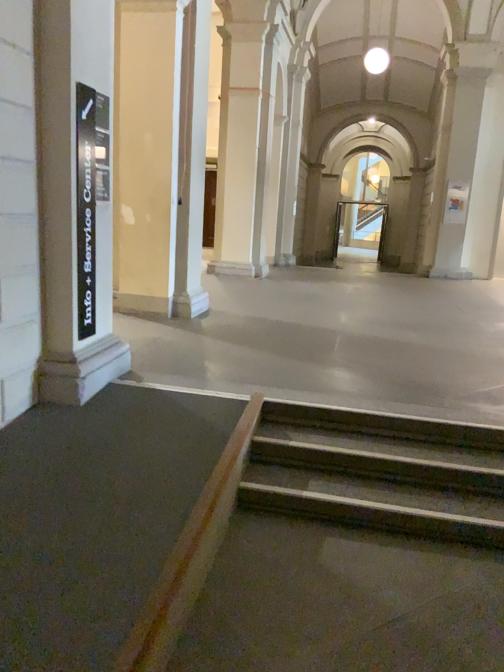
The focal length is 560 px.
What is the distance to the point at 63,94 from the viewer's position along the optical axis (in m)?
3.13

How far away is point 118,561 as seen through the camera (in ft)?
6.79

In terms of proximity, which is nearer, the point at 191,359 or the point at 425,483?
the point at 425,483

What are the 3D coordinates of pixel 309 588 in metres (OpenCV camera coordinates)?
(0.25, 1.12, 2.40)

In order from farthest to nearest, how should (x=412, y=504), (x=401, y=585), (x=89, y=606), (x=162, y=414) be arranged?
1. (x=162, y=414)
2. (x=412, y=504)
3. (x=401, y=585)
4. (x=89, y=606)

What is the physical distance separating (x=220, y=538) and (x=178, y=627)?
0.64m

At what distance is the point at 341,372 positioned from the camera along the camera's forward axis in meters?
4.23

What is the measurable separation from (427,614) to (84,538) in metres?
1.43

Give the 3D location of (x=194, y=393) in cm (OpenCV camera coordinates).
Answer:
(-36, 42, 359)

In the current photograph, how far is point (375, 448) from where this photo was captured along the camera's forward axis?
128 inches

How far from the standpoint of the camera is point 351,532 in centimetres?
284

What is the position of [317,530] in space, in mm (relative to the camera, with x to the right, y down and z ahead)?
(338, 1023, 2834)

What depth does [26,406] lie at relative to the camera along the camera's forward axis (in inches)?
127

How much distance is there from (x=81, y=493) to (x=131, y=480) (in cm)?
23

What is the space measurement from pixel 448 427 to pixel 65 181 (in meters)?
2.69

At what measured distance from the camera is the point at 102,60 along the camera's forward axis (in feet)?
10.7

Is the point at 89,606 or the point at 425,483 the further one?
the point at 425,483

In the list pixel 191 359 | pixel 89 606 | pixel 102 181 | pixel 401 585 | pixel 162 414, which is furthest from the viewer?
pixel 191 359

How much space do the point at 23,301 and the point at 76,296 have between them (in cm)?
36

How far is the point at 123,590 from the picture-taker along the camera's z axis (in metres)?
1.94

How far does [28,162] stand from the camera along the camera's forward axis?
2975 mm

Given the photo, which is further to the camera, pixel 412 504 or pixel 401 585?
pixel 412 504

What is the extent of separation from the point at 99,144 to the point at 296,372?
207 centimetres
